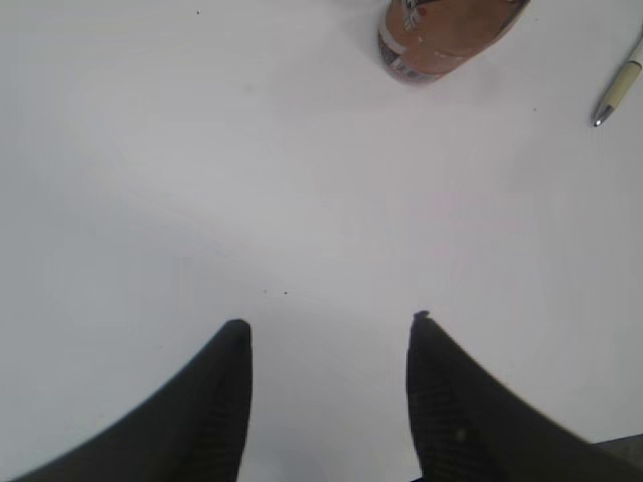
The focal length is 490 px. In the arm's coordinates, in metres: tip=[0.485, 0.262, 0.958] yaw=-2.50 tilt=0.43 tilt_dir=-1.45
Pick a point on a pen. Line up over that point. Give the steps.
Pen: at (626, 77)
Where the gripper would land: (259, 275)
Offset right in the picture ≈ 0.257 m
Offset up in the picture ≈ 0.138 m
Picture right, in the arm's axes = (cos(yaw), sin(yaw)) = (cos(-2.50), sin(-2.50)) = (-0.801, -0.598)
Picture up, in the arm's axes = (-sin(yaw), cos(yaw)) = (0.598, -0.801)
Move = offset right × picture right + offset up × picture up = 0.257 × (-0.801, -0.598) + 0.138 × (0.598, -0.801) = (-0.123, -0.264) m
New position = tip + move = (0.485, 0.262) + (-0.123, -0.264) = (0.362, -0.002) m
Length of the move = √((-0.123)² + (-0.264)²) = 0.291 m
Lined up before moving (within 0.02 m)? 0.291 ≥ 0.02, so no
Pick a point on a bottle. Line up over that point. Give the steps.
Bottle: at (427, 37)
Where the gripper would land: (259, 275)
Offset right in the picture ≈ 0.081 m
Offset up in the picture ≈ 0.130 m
Picture right, in the arm's axes = (cos(yaw), sin(yaw)) = (cos(-2.50), sin(-2.50)) = (-0.801, -0.598)
Picture up, in the arm's axes = (-sin(yaw), cos(yaw)) = (0.598, -0.801)
Move = offset right × picture right + offset up × picture up = 0.081 × (-0.801, -0.598) + 0.130 × (0.598, -0.801) = (0.013, -0.153) m
New position = tip + move = (0.485, 0.262) + (0.013, -0.153) = (0.498, 0.109) m
Length of the move = √(0.013² + (-0.153)²) = 0.154 m
Lined up before moving (within 0.02 m)? 0.154 ≥ 0.02, so no
